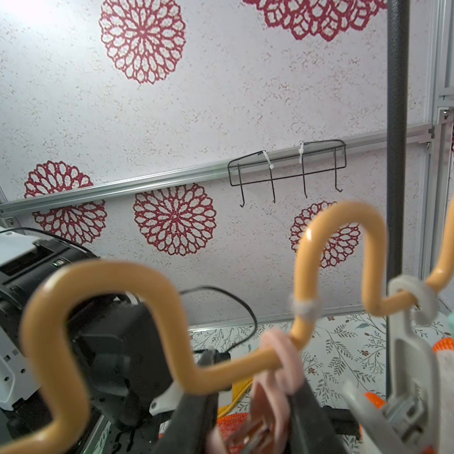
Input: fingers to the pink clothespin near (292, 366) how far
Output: 3 cm.
